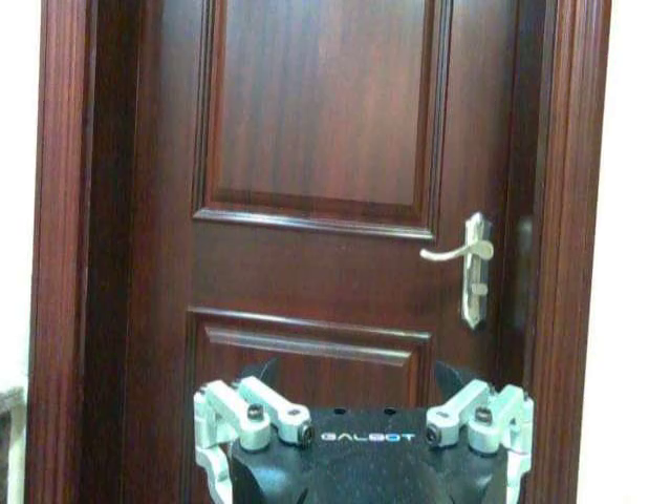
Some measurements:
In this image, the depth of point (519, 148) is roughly 56 centimeters.
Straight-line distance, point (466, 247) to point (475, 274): 5 centimeters.
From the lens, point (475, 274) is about 58 centimeters away.
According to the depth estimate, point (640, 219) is 49 centimeters from the camera.
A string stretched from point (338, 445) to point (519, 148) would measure 55 centimeters.
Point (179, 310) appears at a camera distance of 63 centimeters.
